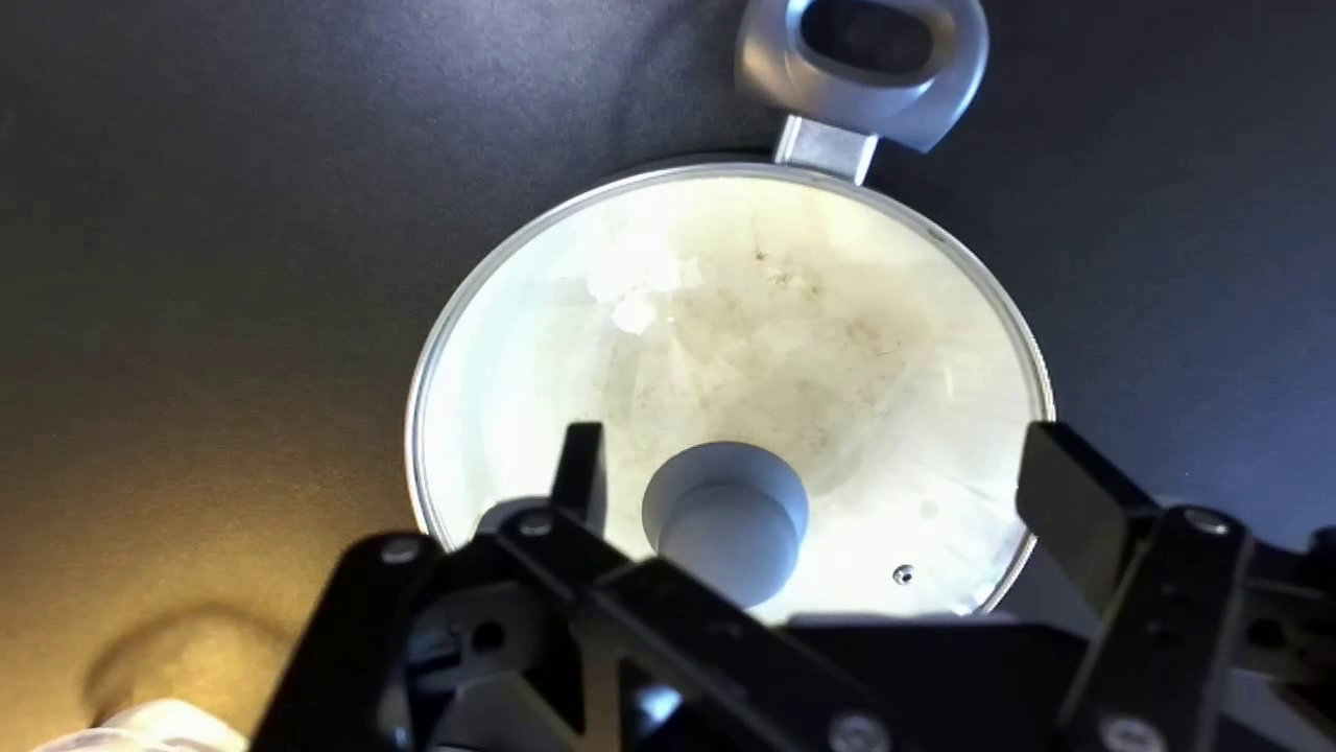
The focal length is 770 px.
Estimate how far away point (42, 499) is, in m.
0.432
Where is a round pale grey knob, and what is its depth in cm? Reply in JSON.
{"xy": [725, 497], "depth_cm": 28.4}
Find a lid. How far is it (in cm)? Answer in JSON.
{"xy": [731, 306], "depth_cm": 36.9}
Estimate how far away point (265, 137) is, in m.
0.347
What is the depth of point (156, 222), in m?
0.365
